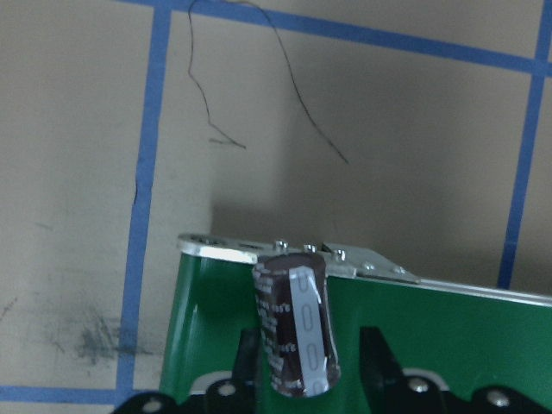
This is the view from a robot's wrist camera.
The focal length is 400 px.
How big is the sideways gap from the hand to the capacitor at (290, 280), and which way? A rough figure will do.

left: 8 millimeters

